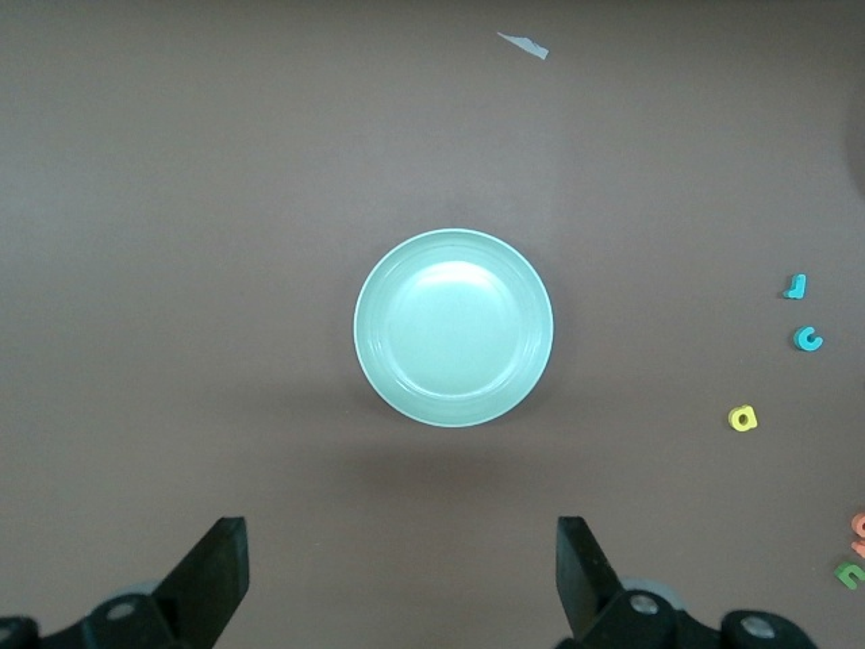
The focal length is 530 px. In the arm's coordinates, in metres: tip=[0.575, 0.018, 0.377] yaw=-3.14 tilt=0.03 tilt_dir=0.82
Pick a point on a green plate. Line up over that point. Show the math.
Green plate: pixel (454, 311)
Going straight down, the gripper lands at: (435, 349)
Offset right in the image ≈ 0.020 m
Offset up in the image ≈ 0.039 m
Image right, in the arm's axes = (cos(yaw), sin(yaw)) = (cos(-3.14), sin(-3.14)) = (-1.000, -0.002)
Image up, in the arm's axes = (-sin(yaw), cos(yaw)) = (0.002, -1.000)
Move = offset right · image right + offset up · image up = 0.020 · (-1.000, -0.002) + 0.039 · (0.002, -1.000) = (-0.020, -0.039) m
Goal = tip + move = (0.575, 0.018) + (-0.020, -0.039) = (0.555, -0.021) m
Length of the move = √((-0.020)² + (-0.039)²) = 0.044 m
Lined up to begin with (within 0.02 m)? 0.044 ≥ 0.02, so no
